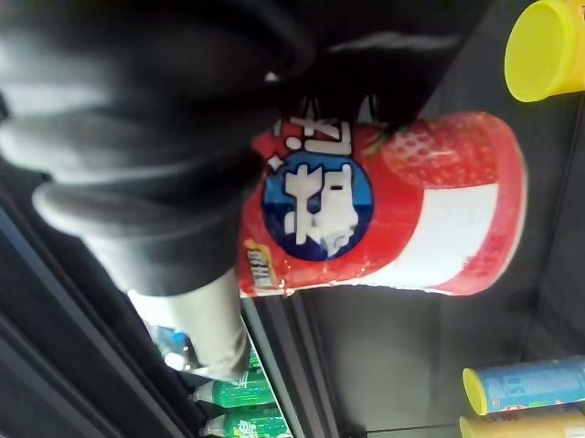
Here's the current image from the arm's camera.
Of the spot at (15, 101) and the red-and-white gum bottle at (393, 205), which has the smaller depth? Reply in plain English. I'd say the spot at (15, 101).
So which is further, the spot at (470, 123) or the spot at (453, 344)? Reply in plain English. The spot at (453, 344) is further.
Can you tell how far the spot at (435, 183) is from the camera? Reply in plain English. 84mm or so.
